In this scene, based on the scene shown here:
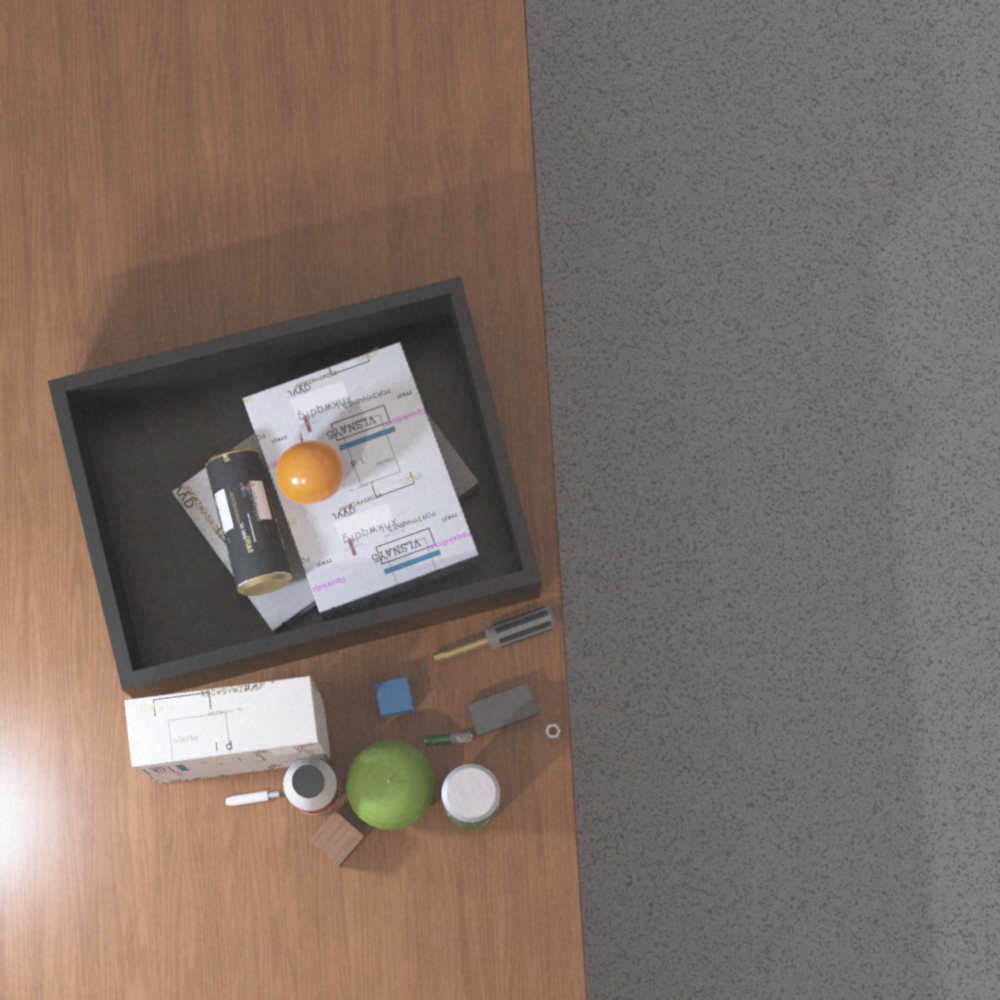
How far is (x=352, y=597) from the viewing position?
2.703m

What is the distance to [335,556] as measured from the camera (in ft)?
8.890

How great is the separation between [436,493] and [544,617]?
159 millimetres

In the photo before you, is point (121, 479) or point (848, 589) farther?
point (848, 589)

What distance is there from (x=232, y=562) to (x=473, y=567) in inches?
9.45

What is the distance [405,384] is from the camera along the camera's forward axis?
2.738 m

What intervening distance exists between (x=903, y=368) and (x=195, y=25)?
3.363ft

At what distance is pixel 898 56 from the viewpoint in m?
3.500

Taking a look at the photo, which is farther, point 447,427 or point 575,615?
point 575,615

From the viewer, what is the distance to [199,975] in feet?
8.879

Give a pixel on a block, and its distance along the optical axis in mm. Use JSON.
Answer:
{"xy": [502, 710], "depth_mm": 2724}

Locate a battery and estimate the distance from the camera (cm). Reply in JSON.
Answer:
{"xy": [448, 739], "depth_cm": 273.4}

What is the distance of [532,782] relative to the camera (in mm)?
2738

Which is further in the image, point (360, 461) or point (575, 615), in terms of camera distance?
point (575, 615)

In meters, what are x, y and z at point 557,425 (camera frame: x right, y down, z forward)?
(0.069, -0.089, 3.421)

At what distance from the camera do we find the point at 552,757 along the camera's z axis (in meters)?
2.743

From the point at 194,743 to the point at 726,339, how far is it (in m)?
1.140

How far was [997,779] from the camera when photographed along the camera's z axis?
11.000 feet

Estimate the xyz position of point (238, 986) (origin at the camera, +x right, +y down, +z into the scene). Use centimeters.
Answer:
(-24.7, 46.0, 270.5)
